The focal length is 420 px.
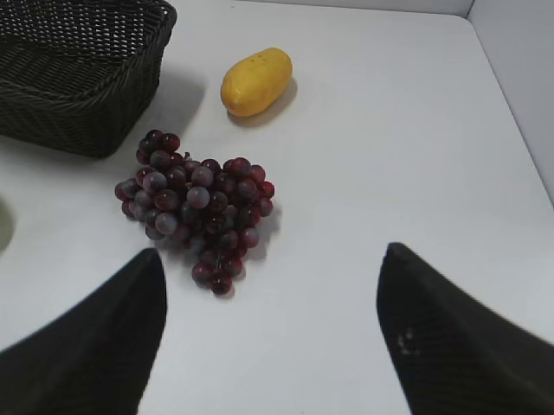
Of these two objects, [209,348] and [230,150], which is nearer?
[209,348]

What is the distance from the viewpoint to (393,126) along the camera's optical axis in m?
0.495

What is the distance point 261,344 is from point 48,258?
0.206 metres

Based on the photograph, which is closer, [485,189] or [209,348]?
[209,348]

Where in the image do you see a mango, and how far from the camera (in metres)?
(255, 80), 0.474 metres

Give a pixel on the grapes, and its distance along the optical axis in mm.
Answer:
(195,203), 341 mm

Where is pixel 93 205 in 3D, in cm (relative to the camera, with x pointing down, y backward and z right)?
(1.3, -41.7, -18.0)

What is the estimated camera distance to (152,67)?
46.0 centimetres

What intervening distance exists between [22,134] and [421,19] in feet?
1.849

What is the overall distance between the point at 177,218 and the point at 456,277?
24.6cm

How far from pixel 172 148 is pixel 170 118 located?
100 mm

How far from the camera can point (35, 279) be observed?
370 millimetres

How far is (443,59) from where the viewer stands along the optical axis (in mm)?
584

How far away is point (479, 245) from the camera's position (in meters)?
0.393

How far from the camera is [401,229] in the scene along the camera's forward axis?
1.323ft

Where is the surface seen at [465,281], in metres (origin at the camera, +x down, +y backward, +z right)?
(0.078, -0.371, 0.162)

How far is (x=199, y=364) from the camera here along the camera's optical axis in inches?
12.92

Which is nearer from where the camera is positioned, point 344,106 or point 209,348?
point 209,348

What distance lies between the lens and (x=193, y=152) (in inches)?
18.37
